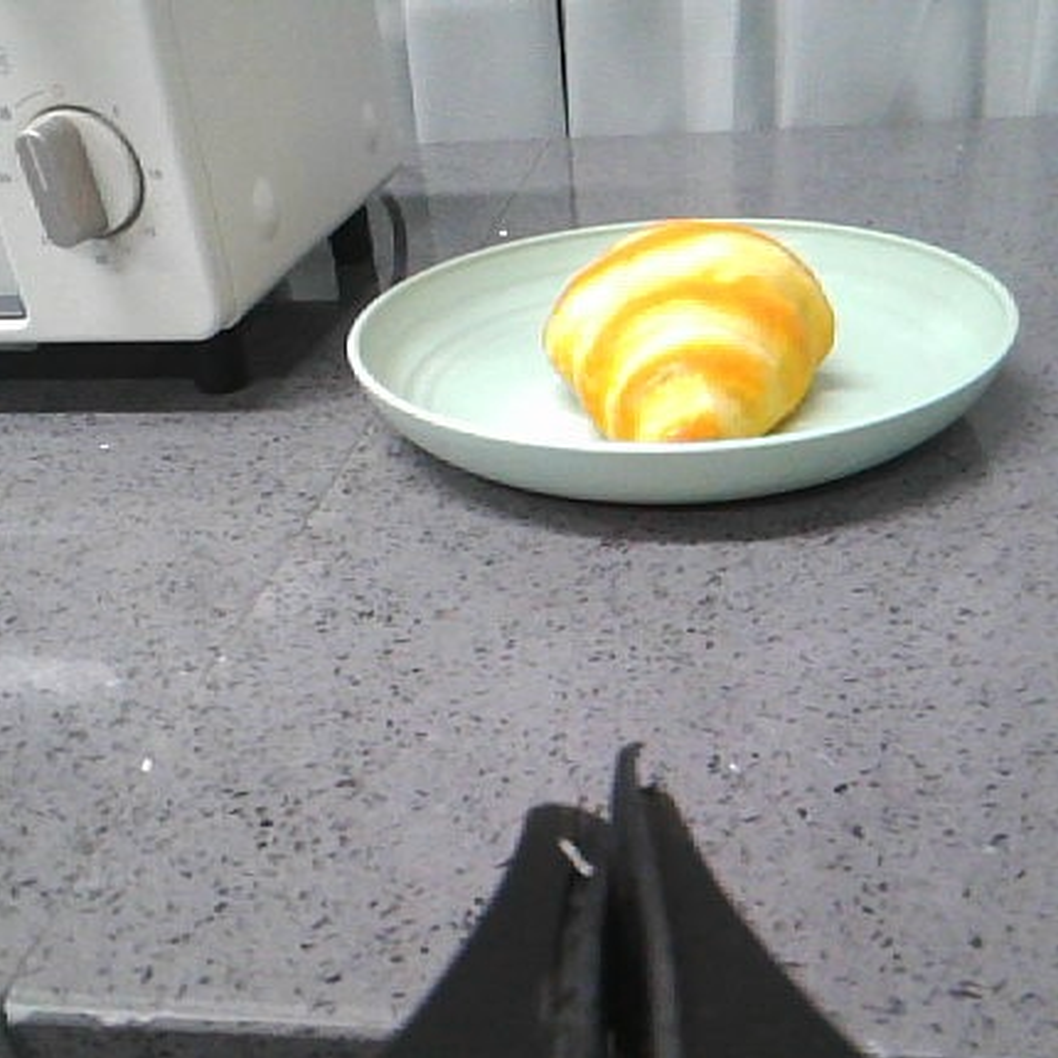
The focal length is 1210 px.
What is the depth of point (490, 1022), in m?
0.077
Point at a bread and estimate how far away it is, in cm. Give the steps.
Pixel: (695, 333)
Edge pixels: (544, 332), (832, 332)
Apparent size = 832 - 544 = 288 px
True size ≈ 8.3 cm
Distance = focal length × true size / apparent size = 1210 × 8.3 / 288 = 34.9 cm
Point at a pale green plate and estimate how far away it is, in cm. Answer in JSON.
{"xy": [444, 350], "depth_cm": 39.8}
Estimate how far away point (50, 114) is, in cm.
33.8
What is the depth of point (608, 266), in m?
0.346
